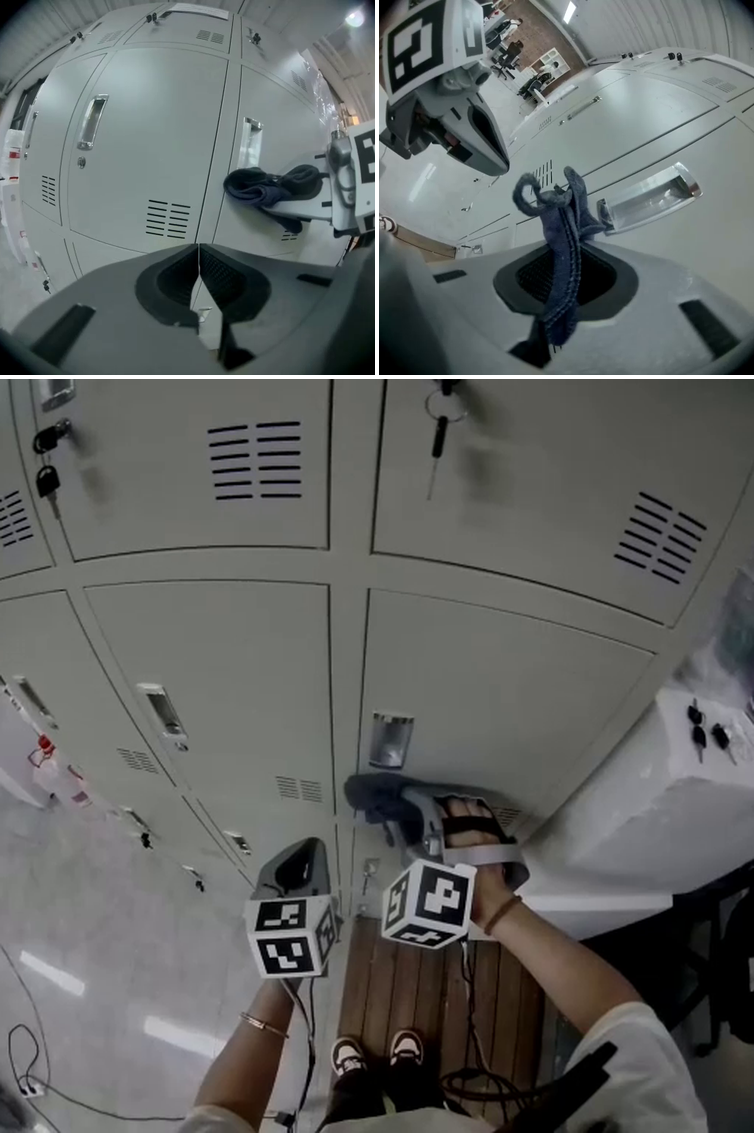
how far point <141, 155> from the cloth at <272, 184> roughly 7.6 inches
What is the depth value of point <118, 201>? That's 6.6 inches.
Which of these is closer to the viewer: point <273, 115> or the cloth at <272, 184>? The cloth at <272, 184> is closer to the camera.
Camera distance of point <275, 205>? It's about 4.8 inches away.
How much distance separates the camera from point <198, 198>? 6.8 inches.
